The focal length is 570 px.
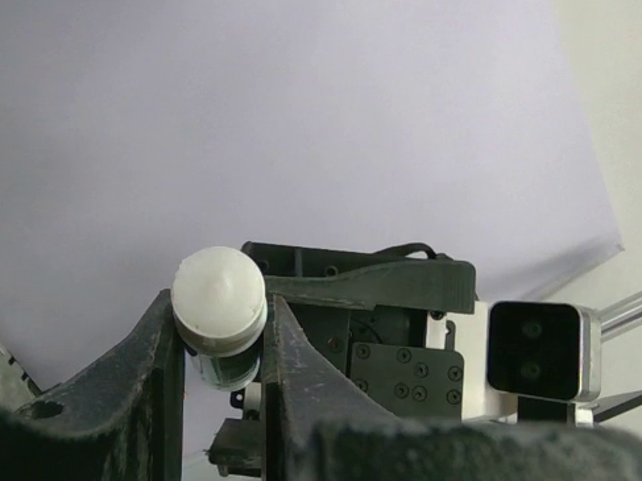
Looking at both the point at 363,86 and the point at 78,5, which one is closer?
the point at 78,5

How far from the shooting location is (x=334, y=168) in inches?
31.56

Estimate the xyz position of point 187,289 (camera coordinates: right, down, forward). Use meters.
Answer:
(-0.027, 0.010, 0.113)

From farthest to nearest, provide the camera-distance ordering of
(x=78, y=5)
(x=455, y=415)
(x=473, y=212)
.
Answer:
1. (x=473, y=212)
2. (x=78, y=5)
3. (x=455, y=415)

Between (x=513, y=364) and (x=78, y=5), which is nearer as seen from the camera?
(x=513, y=364)

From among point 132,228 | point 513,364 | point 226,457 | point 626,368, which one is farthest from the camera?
point 626,368

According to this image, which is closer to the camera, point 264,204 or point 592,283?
point 264,204

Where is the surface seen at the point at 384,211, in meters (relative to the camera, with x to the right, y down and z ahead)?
(0.089, -0.042, 0.843)

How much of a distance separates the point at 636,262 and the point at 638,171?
15.7 centimetres

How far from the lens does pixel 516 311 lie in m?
0.280

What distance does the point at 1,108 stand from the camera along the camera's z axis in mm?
690

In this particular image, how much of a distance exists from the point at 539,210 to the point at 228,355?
867mm

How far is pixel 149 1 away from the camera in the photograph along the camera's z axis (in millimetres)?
679

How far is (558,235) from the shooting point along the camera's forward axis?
93.7cm

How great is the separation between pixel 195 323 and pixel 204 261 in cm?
1.3

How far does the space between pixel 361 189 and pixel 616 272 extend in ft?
1.584

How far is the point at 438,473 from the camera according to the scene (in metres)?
0.034

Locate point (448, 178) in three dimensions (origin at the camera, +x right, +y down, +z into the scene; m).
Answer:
(0.181, -0.090, 0.851)

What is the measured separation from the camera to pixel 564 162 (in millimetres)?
894

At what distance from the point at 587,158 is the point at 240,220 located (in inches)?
20.88

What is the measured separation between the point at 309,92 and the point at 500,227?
0.366 metres

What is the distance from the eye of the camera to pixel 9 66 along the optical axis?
0.676 metres

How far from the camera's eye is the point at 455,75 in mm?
799
